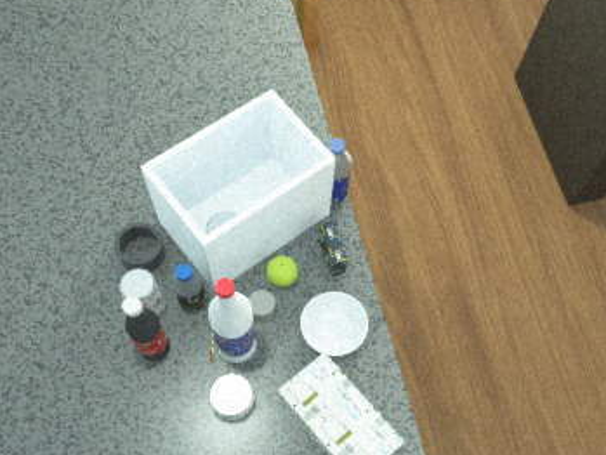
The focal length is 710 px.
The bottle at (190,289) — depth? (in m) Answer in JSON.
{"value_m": 1.35}
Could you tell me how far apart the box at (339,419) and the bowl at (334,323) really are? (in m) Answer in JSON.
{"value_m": 0.21}
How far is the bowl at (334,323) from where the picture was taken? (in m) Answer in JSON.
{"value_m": 1.44}
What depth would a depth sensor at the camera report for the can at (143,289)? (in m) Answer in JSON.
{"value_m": 1.34}
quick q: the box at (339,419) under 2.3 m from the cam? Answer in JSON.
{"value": true}
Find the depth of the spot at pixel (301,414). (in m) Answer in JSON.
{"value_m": 1.31}
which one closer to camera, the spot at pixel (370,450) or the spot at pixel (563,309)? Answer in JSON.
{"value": "spot at pixel (370,450)"}
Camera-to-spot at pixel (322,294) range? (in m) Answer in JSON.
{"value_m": 1.44}
